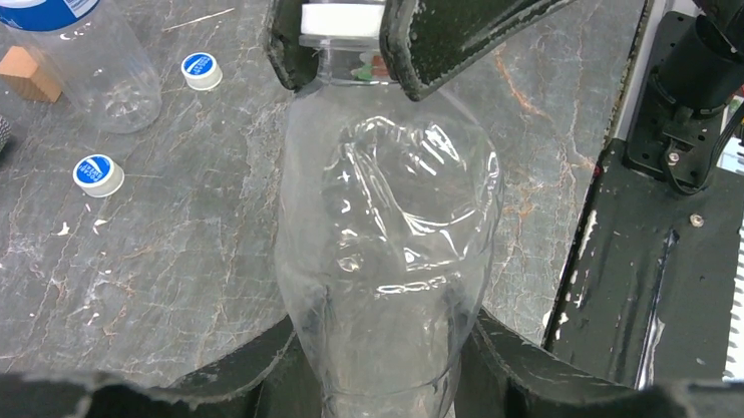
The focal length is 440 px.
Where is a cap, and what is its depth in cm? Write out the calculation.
Location: (98, 175)
Edge pixels: (82, 159), (114, 191)
Apparent size = √((114 - 82)² + (191 - 159)²) = 45 px
Real size ≈ 3.3 cm
Depth = focal length · real size / apparent size = 440 · 3.3 / 45 = 32.3 cm
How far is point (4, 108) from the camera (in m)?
0.360
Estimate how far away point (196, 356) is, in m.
0.285
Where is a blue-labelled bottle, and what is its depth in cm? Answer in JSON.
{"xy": [75, 35], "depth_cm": 27.4}
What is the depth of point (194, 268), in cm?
31.0
